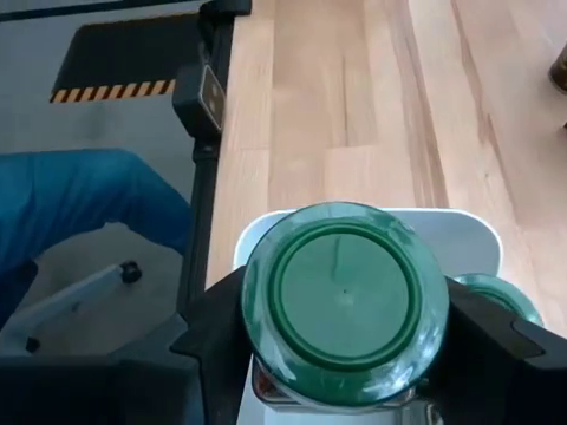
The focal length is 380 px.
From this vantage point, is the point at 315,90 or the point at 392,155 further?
the point at 315,90

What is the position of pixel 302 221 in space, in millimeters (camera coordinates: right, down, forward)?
(4, 2, 85)

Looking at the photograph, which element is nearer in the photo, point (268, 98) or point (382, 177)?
point (382, 177)

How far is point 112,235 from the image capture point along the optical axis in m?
1.23

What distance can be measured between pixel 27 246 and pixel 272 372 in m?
0.73

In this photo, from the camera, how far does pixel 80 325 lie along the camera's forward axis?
1105mm

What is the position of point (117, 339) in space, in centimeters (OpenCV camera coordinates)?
(-45.7, 35.1, 106.7)

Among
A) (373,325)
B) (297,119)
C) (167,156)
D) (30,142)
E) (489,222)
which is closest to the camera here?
(373,325)

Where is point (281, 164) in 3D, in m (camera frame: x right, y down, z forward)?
(-0.001, -0.040, 0.323)

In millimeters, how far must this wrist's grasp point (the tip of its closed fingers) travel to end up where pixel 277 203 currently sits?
201

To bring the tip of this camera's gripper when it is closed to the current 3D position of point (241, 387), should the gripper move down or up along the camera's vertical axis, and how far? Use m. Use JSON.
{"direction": "down", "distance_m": 0.018}

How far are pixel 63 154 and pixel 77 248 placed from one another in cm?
61.5

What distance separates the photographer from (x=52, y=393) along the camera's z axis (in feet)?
0.12

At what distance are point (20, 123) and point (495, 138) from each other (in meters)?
1.77

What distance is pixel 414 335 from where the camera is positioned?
0.237 ft

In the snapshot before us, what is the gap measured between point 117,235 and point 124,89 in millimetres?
661

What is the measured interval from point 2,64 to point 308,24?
6.276ft

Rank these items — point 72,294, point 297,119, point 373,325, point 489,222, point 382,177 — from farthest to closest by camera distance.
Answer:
point 72,294, point 297,119, point 382,177, point 489,222, point 373,325

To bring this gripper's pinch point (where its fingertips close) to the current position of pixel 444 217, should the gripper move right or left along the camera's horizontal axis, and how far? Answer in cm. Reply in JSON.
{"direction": "right", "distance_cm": 7.0}

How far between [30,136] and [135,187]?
1073mm

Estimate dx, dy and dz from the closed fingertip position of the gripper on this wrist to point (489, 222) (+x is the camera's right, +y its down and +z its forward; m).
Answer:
(0.136, -0.012, 0.164)

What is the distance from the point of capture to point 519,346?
0.06m

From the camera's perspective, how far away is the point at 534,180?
0.924ft

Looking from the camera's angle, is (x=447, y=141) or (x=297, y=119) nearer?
(x=447, y=141)

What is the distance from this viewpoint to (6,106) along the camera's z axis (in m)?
1.61

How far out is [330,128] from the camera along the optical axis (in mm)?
332

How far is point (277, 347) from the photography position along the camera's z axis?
7.4cm
